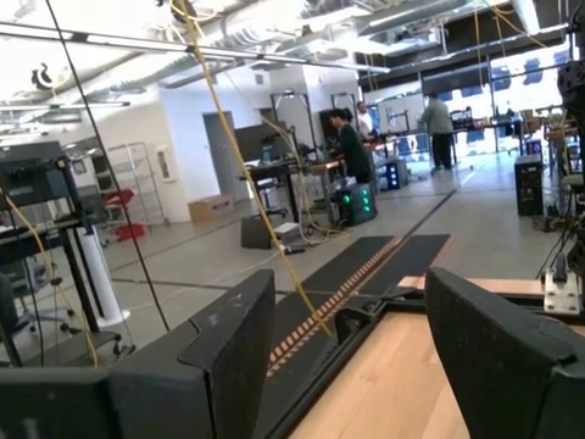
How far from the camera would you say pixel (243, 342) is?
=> Pixel (243, 342) is at a depth of 3.0 in.
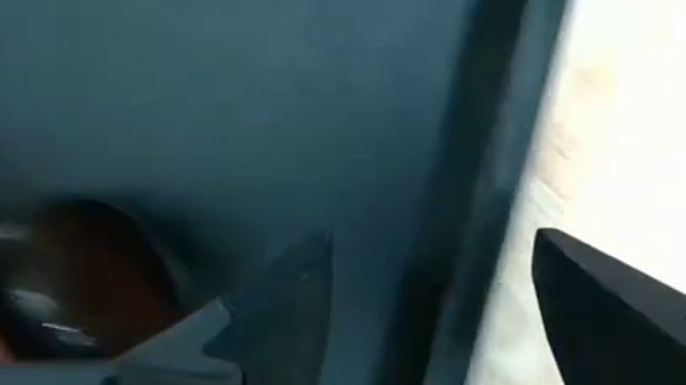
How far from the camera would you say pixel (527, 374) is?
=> Pixel (527, 374) is at a depth of 5.7 in.
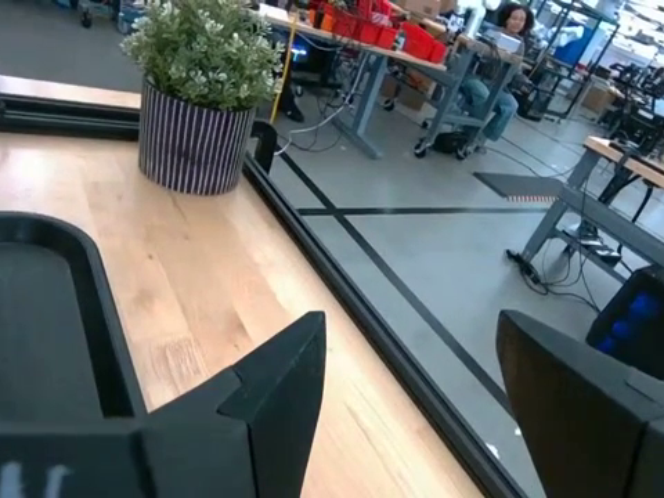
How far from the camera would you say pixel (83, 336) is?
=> Pixel (83, 336) is at a depth of 14.1 in.
